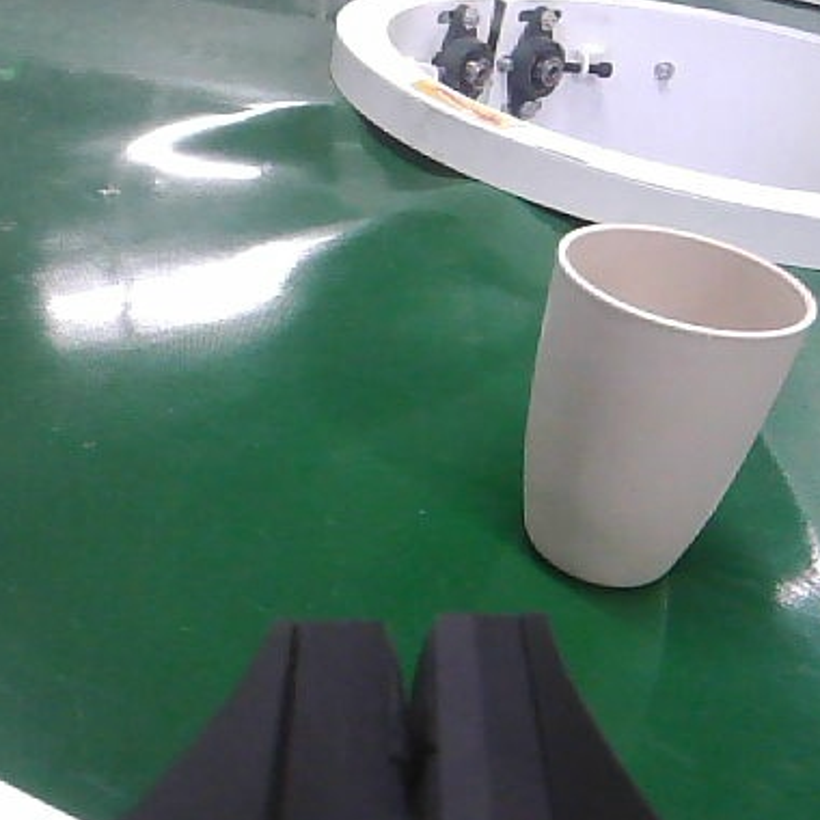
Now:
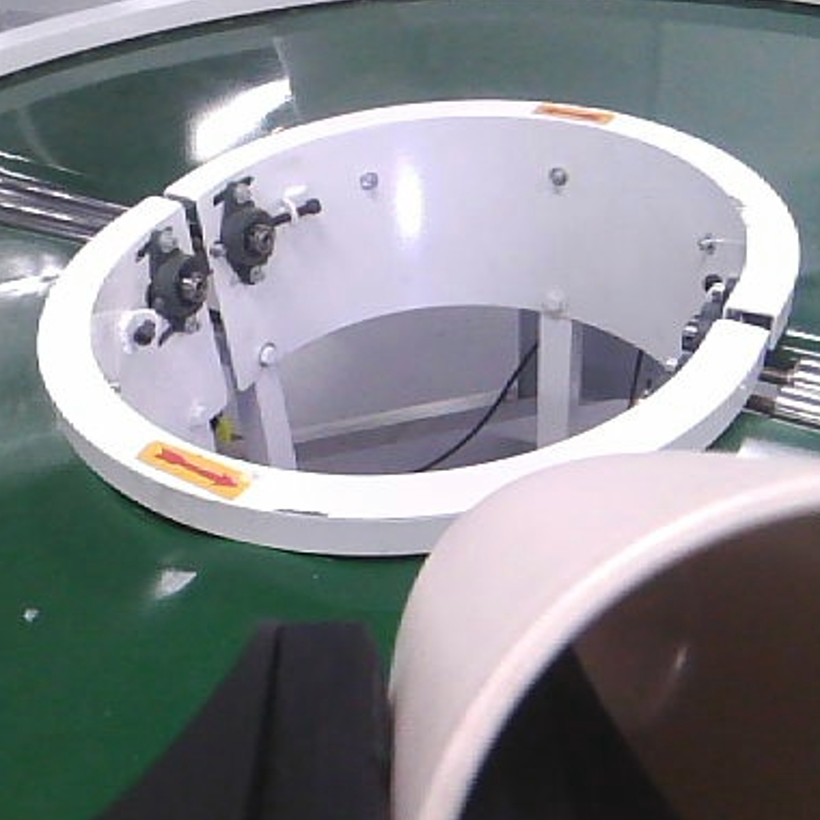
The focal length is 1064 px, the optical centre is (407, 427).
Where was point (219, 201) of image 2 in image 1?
[524, 19]
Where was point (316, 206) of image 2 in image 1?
[607, 70]
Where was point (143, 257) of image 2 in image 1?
[443, 23]
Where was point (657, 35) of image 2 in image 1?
out of view
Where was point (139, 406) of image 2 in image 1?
hidden
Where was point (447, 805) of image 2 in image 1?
moved
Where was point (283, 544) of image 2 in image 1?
[523, 192]
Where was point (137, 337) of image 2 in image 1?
hidden
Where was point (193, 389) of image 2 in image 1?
hidden
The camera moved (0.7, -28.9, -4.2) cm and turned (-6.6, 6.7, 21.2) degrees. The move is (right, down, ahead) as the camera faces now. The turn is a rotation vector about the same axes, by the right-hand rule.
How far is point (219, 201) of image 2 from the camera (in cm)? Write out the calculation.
In image 1: (524, 19)
Lens distortion: small
Without the rotation = (524, 19) rotated by (6.6, -6.7, -21.2) degrees = (217, -120)
Parallax in y = -120 − 201 = -321 px
Pixels from centre = -120 − 427 = -547 px
Depth = (focal length × move down − pixels from centre × move ahead) ÷ parallax = (1064 × (-28.9) − (-547) × (-4.2)) ÷ (-321) = (-30749.6 − 2297.4) ÷ (-321) = -33047 ÷ (-321) = 103.0 cm
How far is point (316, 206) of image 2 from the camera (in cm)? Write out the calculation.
In image 1: (607, 70)
Lens distortion: small
Without the rotation = (607, 70) rotated by (6.6, -6.7, -21.2) degrees = (319, -95)
Parallax in y = -95 − 206 = -301 px
Pixels from centre = -95 − 427 = -522 px
Depth = (focal length × move down − pixels from centre × move ahead) ÷ parallax = (1064 × (-28.9) − (-522) × (-4.2)) ÷ (-301) = (-30749.6 − 2192.4) ÷ (-301) = -32942 ÷ (-301) = 109.4 cm
